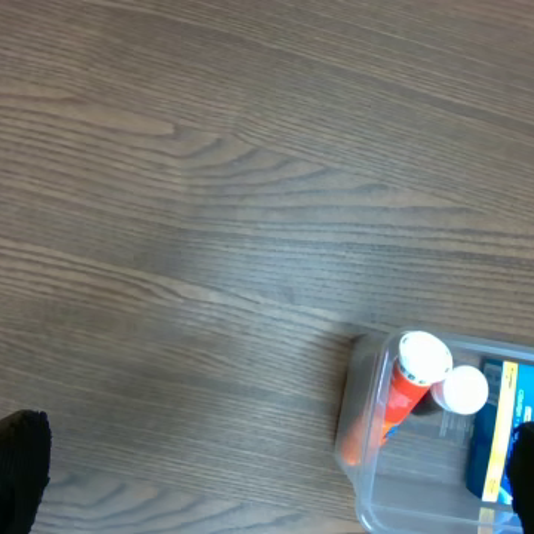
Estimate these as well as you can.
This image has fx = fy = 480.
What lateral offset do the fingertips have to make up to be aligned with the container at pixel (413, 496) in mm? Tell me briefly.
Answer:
It's 113 mm to the right.
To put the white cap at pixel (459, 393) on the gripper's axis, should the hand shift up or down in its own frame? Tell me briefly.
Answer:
Move the gripper down.
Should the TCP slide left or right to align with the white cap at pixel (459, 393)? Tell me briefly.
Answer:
Going by the photo, right.
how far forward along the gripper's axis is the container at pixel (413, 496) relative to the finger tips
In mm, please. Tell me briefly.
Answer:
Approx. 205 mm.
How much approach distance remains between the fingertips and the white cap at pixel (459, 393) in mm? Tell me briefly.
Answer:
160 mm along the approach axis.
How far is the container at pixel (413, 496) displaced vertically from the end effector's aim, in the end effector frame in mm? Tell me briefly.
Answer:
You need 275 mm down.
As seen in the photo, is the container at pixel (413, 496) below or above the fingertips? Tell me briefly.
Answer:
In the photo, the container at pixel (413, 496) is below the fingertips.
